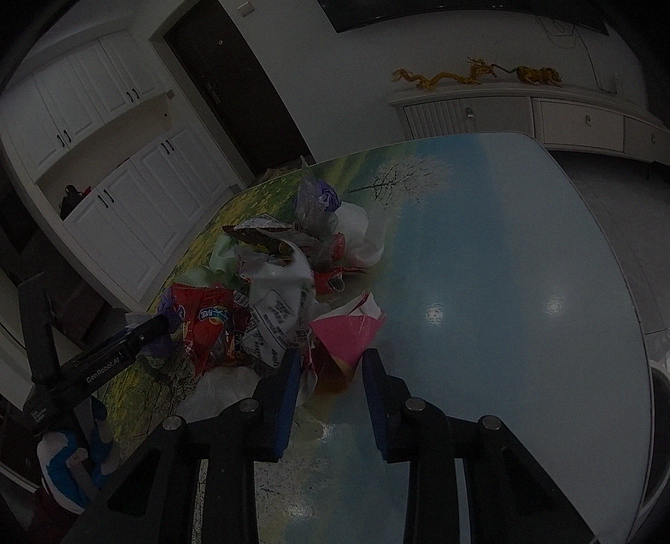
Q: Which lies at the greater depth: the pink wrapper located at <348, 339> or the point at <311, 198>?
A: the point at <311, 198>
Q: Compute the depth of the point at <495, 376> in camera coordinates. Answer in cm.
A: 11 cm
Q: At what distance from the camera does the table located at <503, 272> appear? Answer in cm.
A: 14 cm
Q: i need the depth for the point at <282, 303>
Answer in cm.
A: 14 cm
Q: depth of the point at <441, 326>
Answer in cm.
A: 14 cm
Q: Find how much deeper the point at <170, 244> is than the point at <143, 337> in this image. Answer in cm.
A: 154 cm
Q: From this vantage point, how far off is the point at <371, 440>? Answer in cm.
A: 12 cm
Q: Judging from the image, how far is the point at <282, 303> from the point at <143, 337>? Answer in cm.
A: 15 cm
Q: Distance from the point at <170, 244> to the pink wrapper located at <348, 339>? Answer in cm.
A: 208 cm
